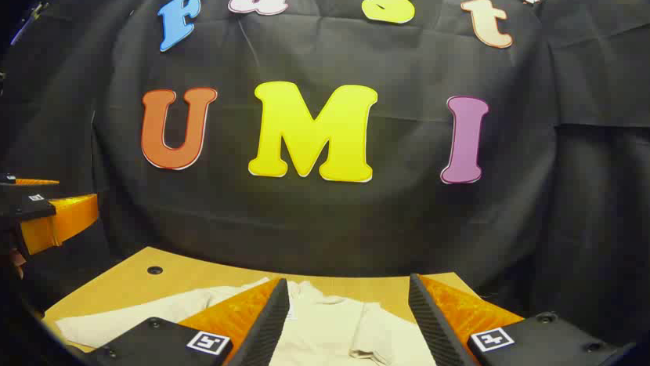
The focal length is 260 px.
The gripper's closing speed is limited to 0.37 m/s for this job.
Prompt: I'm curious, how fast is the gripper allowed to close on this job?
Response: The gripper may close at up to 0.37 m/s.

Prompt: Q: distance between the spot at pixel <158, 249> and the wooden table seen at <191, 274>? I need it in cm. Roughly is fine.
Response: About 28 centimeters.

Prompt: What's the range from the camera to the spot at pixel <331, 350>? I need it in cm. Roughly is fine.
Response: About 40 centimeters from the camera.

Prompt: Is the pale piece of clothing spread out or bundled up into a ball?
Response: Spread out

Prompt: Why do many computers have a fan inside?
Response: A fan moves air through the computer to carry heat away from parts such as the processor.

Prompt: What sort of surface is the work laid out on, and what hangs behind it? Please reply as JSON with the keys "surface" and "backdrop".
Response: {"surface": "light brown wooden table", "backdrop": "black cloth with colourful letters"}

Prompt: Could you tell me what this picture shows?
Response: A cream-coloured garment lies on a wooden table between two orange and black gripper fingers, with colourful letters including UMI on a black cloth behind and part of another gripper at the left.

